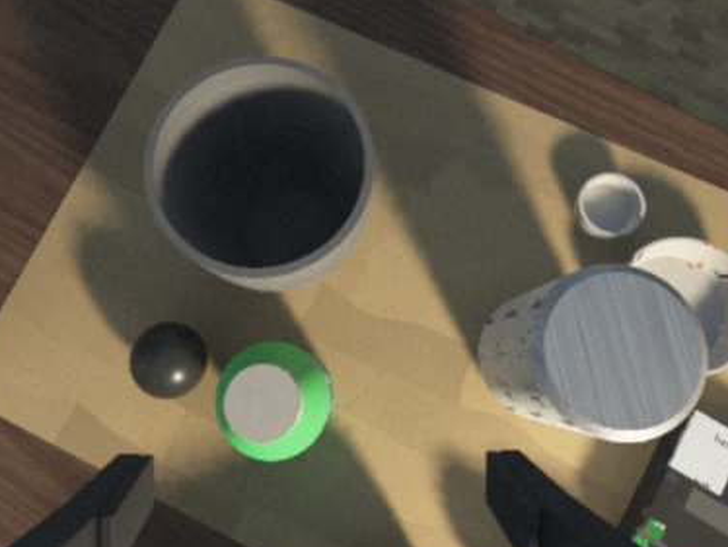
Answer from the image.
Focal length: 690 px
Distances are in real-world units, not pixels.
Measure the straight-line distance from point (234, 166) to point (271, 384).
127 mm
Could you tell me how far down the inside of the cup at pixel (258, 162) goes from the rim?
129 mm
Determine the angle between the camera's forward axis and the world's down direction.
8 degrees
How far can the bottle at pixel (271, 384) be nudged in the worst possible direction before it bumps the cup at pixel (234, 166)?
22 mm
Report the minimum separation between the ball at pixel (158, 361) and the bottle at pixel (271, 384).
18 mm
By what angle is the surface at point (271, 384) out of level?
0 degrees
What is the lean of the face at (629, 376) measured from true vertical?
90 degrees
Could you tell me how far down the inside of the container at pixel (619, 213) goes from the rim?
11 mm
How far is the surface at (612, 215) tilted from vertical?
90 degrees
